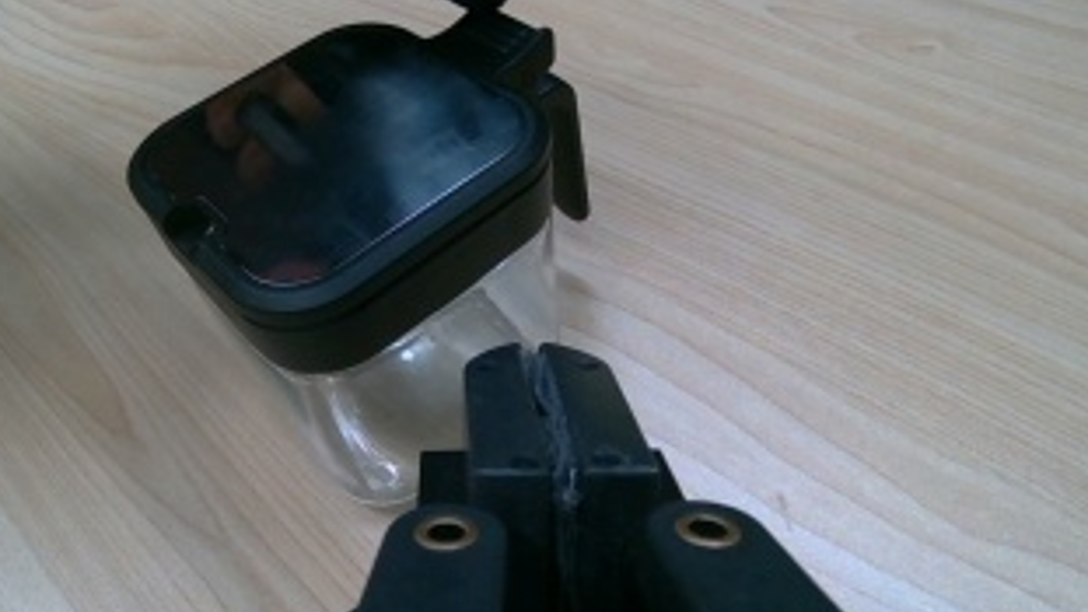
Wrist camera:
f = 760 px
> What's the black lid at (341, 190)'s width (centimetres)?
7.2 cm or so.
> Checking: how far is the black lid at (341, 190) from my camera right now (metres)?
I'd say 0.147 m.
